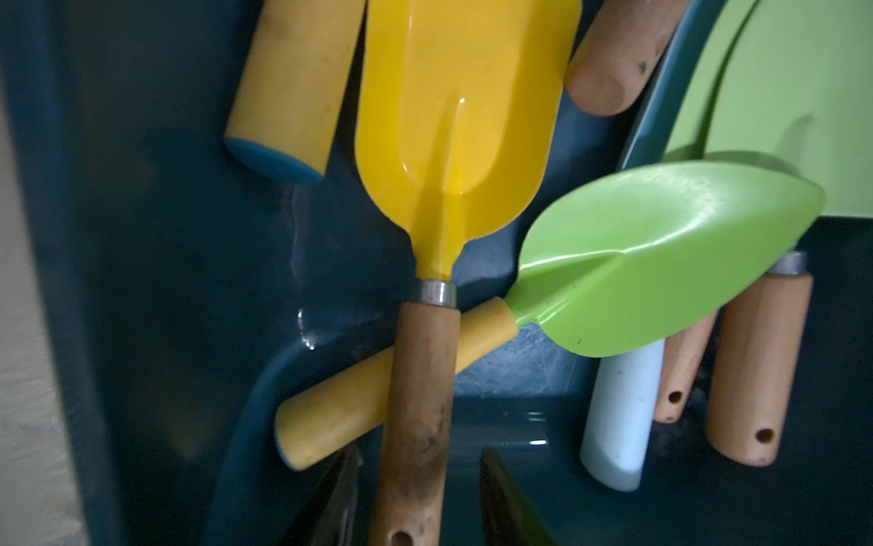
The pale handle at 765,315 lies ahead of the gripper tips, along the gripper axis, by 3.8 centimeters.
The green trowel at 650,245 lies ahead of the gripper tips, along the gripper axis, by 5.1 centimeters.
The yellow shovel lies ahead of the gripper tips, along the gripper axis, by 5.6 centimeters.
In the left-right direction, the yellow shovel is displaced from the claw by 1.4 centimeters right.
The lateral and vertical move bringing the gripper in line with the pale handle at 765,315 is 13.8 centimeters right and 1.6 centimeters up.
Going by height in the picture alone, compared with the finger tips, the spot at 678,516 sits lower.
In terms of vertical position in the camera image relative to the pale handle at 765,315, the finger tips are further down.
